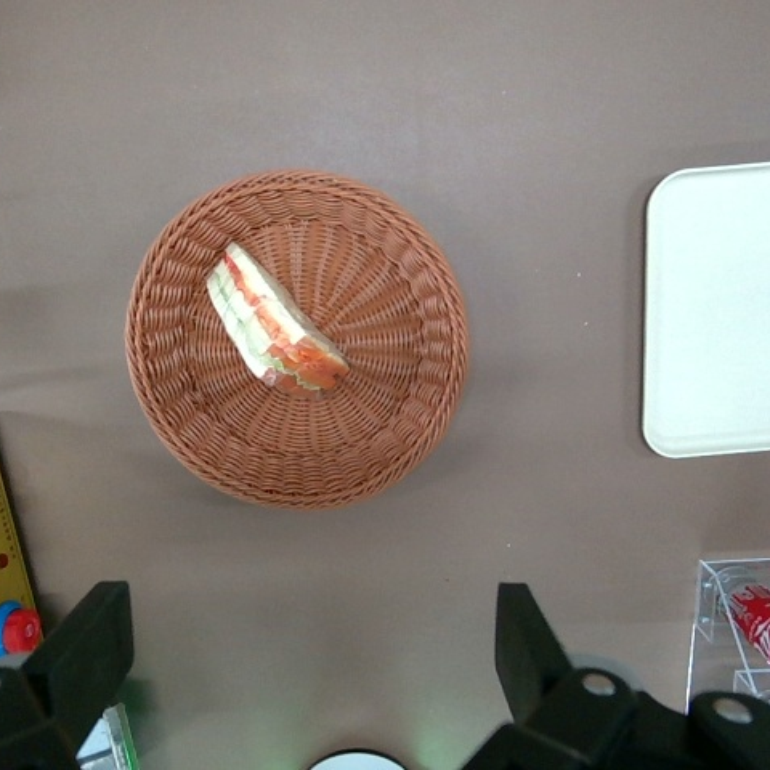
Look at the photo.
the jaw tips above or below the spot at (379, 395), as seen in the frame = below
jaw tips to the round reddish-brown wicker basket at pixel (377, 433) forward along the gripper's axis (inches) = 16
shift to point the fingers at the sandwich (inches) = left by 2; up by 2
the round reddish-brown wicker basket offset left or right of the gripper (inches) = right by 1
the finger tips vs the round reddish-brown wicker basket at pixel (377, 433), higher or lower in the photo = lower
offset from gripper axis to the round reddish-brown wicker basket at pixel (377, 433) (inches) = right by 1; down by 2
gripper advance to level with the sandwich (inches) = 13
